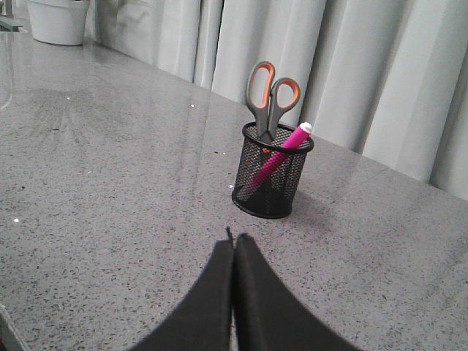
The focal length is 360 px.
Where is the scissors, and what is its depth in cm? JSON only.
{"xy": [267, 113], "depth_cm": 45.7}
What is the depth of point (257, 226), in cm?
41.8
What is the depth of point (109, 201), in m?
0.405
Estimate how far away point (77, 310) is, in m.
0.271
